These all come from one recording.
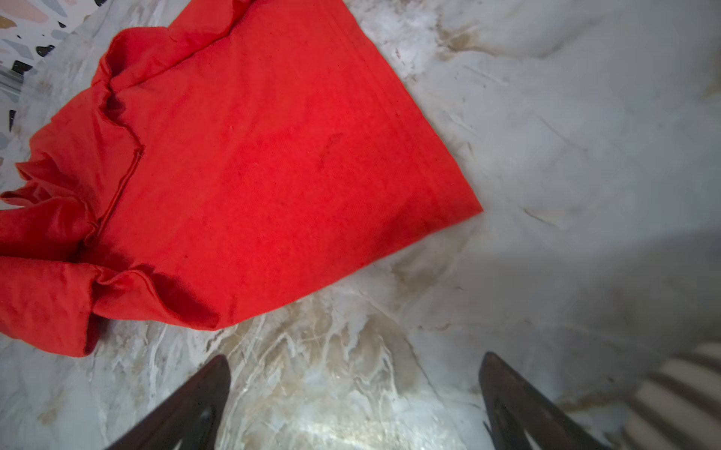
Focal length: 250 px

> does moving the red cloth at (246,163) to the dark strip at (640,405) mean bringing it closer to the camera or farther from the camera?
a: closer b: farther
a
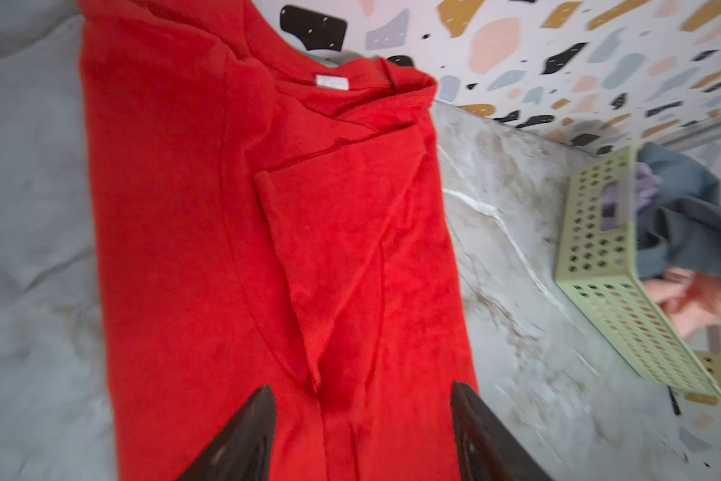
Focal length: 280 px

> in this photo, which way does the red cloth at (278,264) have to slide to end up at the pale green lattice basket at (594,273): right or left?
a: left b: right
b
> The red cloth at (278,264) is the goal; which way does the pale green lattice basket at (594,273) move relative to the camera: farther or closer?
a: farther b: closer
b
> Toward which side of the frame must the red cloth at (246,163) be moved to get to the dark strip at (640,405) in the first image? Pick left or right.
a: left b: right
b
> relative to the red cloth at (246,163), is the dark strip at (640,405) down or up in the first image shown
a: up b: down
b
